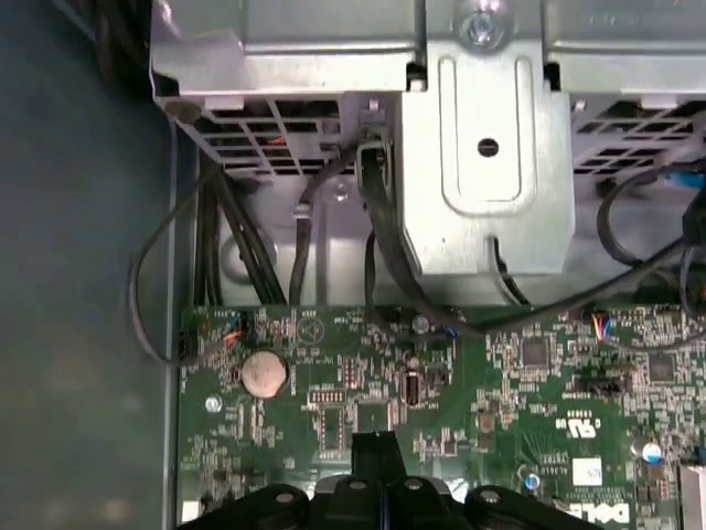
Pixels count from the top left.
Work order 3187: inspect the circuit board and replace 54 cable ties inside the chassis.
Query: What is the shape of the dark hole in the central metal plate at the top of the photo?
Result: Round
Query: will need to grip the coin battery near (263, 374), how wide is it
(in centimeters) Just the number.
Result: 2.0
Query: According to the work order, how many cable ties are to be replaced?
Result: 54 cable ties
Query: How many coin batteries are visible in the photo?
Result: There is one coin battery visible.
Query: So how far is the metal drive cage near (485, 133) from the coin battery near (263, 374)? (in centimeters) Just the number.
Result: 13.4
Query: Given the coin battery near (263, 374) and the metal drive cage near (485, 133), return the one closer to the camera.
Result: metal drive cage
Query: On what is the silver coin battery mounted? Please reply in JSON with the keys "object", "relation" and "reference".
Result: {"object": "coin battery", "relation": "on", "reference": "green circuit board"}
